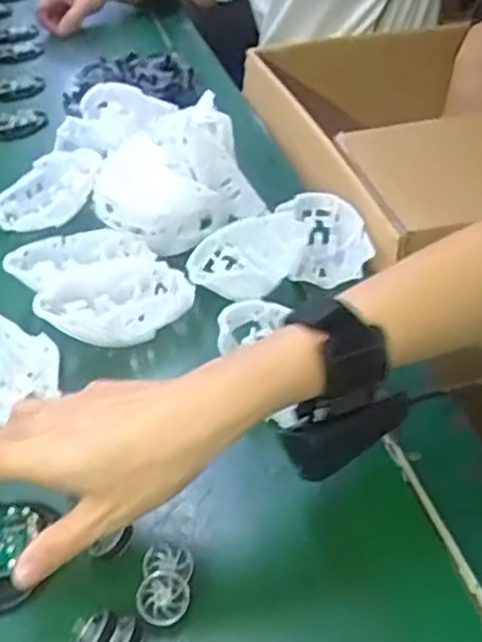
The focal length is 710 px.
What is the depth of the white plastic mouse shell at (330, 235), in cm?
56.2
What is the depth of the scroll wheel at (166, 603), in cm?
35.9
